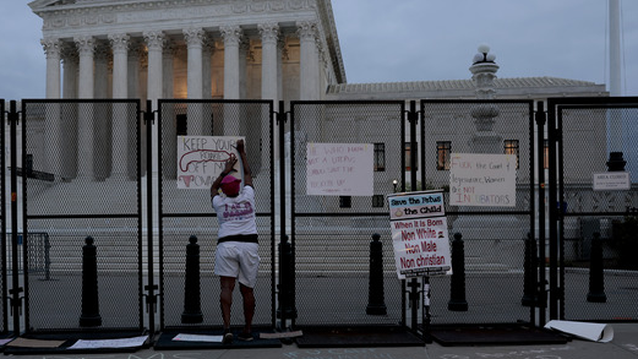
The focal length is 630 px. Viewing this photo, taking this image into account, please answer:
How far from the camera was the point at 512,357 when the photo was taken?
6.94 metres

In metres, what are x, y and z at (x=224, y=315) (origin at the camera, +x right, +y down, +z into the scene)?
(-1.14, 1.64, 7.43)

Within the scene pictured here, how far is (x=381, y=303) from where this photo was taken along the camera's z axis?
9.93 meters

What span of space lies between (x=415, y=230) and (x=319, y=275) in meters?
8.95

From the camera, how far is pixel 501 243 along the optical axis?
17.2 metres

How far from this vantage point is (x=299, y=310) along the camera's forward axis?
1028 centimetres

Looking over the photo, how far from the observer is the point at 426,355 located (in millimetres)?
6935

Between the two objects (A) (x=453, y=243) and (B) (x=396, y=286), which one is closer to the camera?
(A) (x=453, y=243)

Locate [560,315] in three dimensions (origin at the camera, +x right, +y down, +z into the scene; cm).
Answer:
(327, 186, 884)

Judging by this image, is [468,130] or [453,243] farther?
[468,130]

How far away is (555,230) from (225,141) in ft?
14.6

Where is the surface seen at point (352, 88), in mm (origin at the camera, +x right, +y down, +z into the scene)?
(2955, -8311, 58380)

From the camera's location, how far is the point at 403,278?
8054mm

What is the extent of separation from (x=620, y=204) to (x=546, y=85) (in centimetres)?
3978

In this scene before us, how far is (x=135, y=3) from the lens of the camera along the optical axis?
4511 cm

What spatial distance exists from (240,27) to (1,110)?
125 feet

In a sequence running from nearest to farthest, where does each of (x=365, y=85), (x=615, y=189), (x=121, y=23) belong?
(x=615, y=189)
(x=121, y=23)
(x=365, y=85)

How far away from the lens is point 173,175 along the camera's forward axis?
10738 mm

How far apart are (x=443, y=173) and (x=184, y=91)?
2243cm

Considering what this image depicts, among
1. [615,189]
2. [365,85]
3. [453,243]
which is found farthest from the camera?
[365,85]

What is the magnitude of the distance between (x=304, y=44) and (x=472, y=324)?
37.7 meters

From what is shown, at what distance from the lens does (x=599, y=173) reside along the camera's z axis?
8.97 metres

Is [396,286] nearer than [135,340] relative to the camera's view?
No
